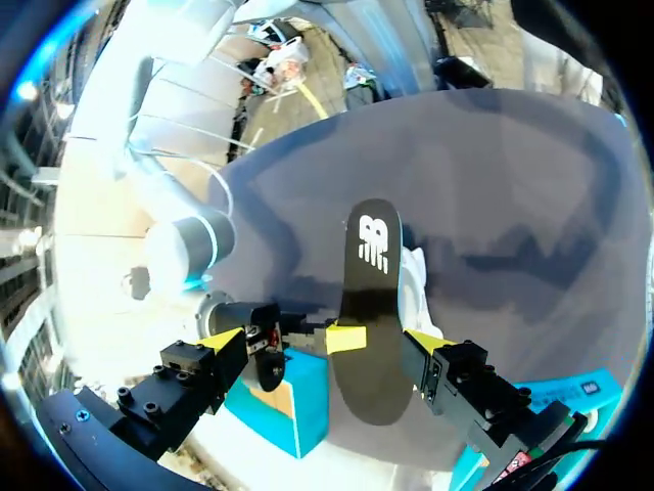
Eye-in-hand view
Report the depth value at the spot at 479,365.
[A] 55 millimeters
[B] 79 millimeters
A
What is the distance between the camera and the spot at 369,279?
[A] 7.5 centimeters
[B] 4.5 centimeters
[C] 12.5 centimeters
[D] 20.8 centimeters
D
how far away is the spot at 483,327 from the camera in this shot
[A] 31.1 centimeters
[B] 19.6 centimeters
A
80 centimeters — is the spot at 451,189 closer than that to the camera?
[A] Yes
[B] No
A
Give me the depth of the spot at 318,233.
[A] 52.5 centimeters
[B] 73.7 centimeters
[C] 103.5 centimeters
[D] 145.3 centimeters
A
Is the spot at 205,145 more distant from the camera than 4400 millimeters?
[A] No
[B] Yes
A
